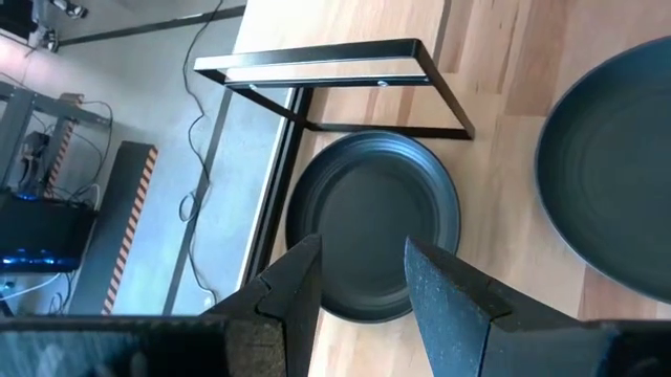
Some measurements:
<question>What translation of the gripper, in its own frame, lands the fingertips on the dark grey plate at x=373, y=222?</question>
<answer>2.8 cm right, 10.2 cm down and 23.7 cm forward</answer>
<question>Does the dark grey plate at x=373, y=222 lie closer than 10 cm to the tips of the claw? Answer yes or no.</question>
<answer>No</answer>
